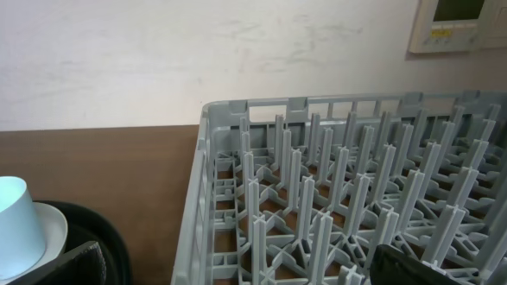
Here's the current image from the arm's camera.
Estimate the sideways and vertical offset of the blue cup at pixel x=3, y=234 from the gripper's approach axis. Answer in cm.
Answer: Left: 21.3 cm, then down: 10.0 cm
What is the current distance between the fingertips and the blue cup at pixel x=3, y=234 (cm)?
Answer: Approx. 26.7 cm
